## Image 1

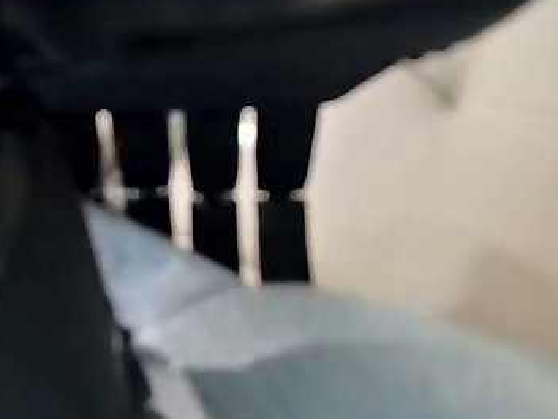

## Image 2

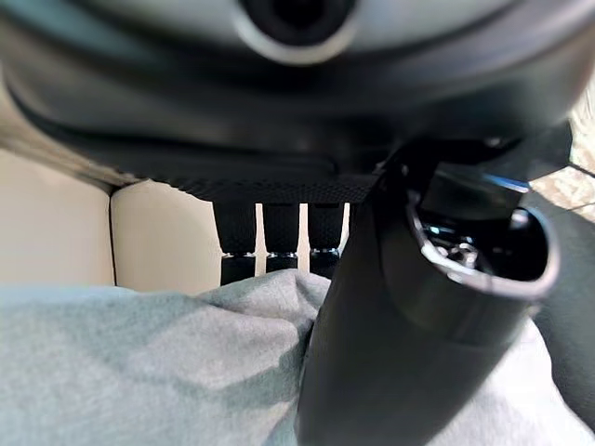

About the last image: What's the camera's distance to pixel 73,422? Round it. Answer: 4 inches
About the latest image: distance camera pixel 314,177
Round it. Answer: 3 inches
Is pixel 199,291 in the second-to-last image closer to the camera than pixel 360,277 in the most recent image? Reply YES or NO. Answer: NO
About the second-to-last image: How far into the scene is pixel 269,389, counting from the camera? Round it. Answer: 4 inches
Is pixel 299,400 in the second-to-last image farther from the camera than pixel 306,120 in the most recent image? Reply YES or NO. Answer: YES
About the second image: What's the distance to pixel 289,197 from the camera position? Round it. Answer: 4 inches
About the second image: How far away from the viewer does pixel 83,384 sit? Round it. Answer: 4 inches
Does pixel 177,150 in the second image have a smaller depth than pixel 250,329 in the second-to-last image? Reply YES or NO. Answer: YES
